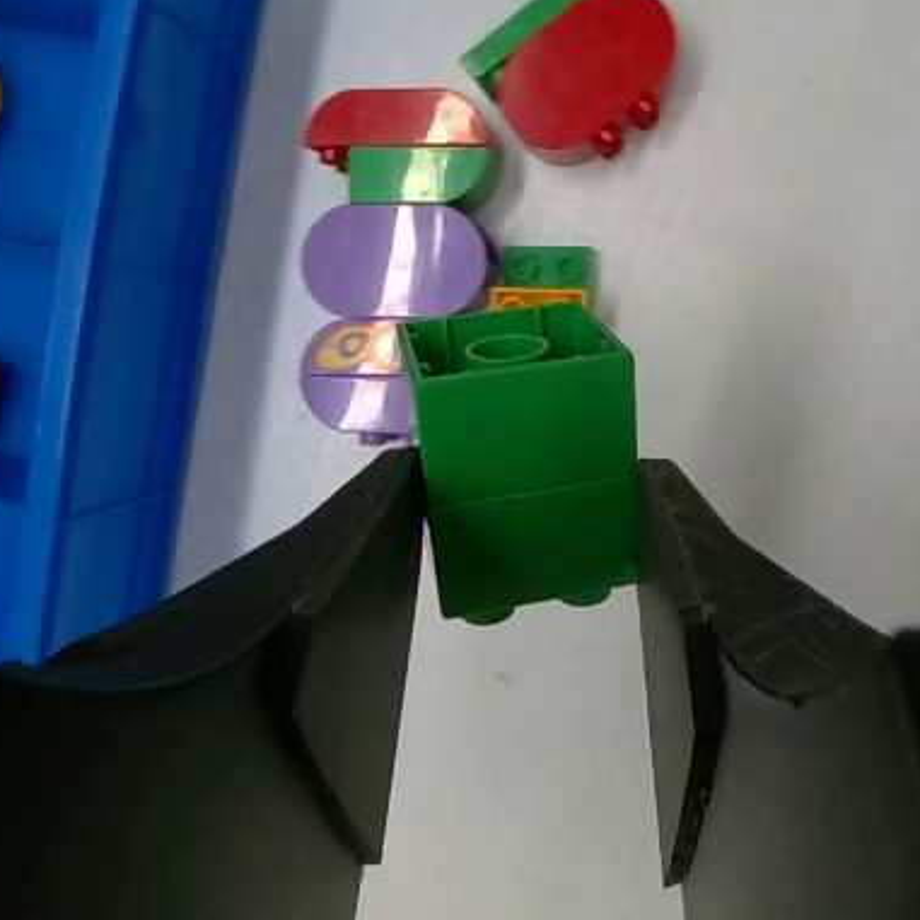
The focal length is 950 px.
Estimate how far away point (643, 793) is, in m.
0.344
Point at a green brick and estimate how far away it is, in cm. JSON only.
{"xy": [385, 175], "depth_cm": 31.7}
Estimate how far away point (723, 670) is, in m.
0.071
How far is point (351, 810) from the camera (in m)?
0.102
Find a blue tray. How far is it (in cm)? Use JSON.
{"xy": [20, 271], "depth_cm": 35.8}
